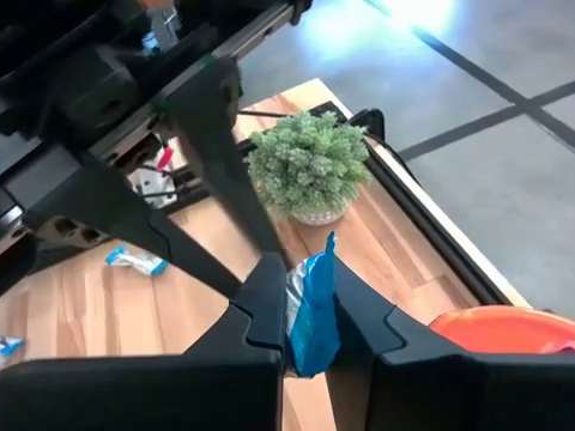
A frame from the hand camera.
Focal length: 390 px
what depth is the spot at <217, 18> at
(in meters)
0.148 m.
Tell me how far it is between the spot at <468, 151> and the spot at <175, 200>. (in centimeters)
145.8 cm.
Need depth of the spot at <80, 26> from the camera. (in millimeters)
118 mm.
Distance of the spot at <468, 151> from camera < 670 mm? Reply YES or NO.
NO.
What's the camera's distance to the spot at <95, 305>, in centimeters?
53.1 cm.
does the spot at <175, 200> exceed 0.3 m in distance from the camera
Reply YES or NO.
YES.
